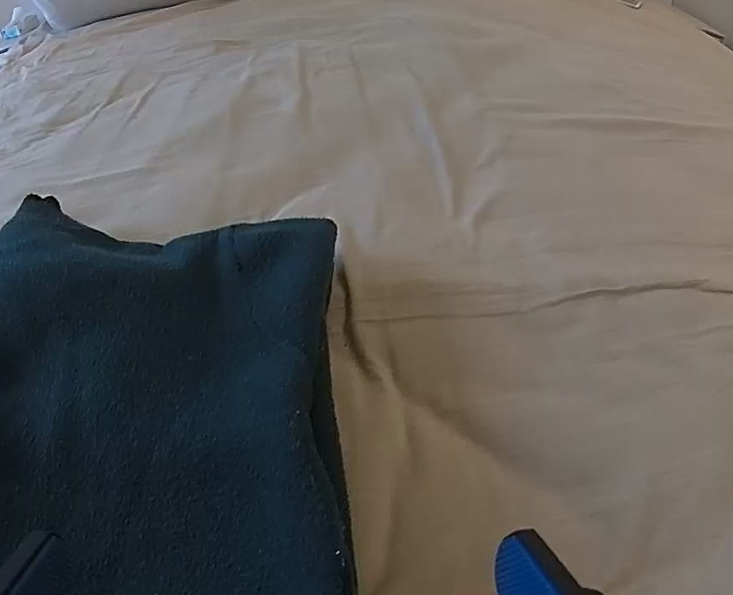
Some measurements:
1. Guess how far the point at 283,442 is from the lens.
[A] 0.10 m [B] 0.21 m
[B]
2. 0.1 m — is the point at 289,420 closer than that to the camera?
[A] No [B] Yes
[A]
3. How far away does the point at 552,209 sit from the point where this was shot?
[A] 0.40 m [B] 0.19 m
[A]
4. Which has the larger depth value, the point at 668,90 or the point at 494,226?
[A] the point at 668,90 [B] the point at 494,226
[A]
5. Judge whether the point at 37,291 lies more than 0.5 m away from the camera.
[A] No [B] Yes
[A]
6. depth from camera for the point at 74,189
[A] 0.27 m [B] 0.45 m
[B]
